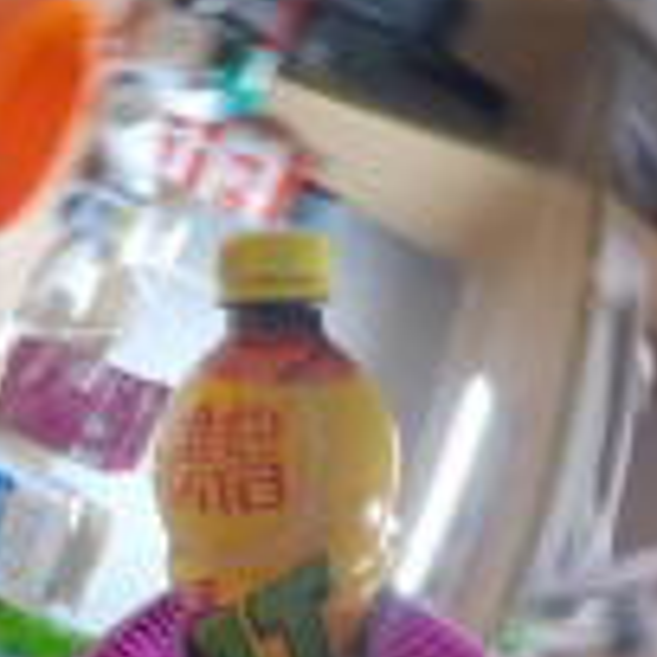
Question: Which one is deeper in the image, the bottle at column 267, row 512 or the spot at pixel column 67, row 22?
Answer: spot at pixel column 67, row 22

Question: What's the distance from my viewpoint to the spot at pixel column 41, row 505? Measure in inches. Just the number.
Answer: 15.5

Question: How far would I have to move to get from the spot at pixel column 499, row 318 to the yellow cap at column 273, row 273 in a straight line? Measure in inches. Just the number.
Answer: 21.1

